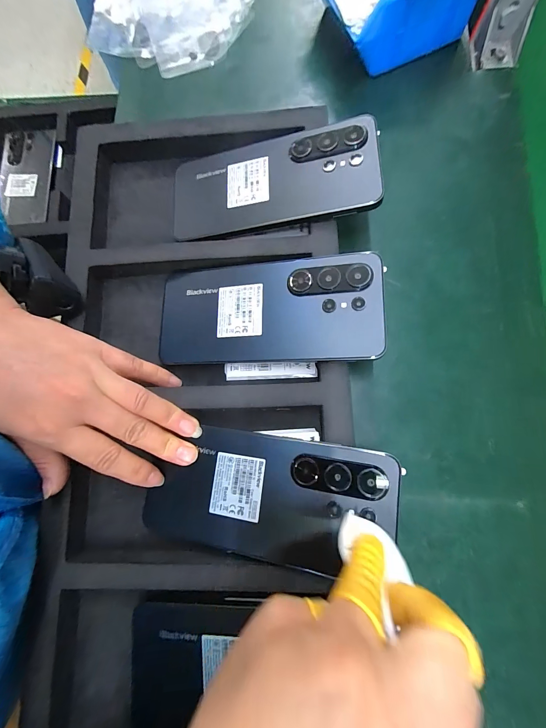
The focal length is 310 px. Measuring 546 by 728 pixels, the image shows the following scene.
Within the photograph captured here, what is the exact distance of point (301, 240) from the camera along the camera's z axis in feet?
0.78

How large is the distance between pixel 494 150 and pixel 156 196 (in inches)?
12.28

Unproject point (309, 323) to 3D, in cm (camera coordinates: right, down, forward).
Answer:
(2.6, -2.9, 21.7)

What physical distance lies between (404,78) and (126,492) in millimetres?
456

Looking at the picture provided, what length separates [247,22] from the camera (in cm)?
32.8

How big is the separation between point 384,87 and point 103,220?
29.8 centimetres

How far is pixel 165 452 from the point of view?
21.0cm

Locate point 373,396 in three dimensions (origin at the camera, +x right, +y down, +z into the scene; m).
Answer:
(0.079, 0.026, 0.240)

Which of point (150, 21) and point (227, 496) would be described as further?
point (150, 21)

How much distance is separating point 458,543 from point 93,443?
0.26 metres

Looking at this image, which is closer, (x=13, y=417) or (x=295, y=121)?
(x=13, y=417)

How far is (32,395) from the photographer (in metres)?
0.17

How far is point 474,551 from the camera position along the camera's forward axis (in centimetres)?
21.9

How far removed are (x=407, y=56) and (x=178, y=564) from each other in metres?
0.48

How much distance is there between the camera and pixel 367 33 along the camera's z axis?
0.26 metres

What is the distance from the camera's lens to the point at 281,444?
20.6 cm

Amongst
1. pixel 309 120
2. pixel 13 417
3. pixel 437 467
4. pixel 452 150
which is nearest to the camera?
pixel 13 417

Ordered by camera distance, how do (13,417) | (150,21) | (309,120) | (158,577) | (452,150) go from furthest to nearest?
(150,21)
(452,150)
(309,120)
(158,577)
(13,417)

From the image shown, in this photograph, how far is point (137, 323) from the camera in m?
0.26

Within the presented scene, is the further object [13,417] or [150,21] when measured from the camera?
[150,21]

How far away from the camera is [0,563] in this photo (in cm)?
16.1

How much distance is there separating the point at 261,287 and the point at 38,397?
156 millimetres

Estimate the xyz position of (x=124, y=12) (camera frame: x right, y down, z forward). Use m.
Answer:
(-0.162, -0.383, 0.333)
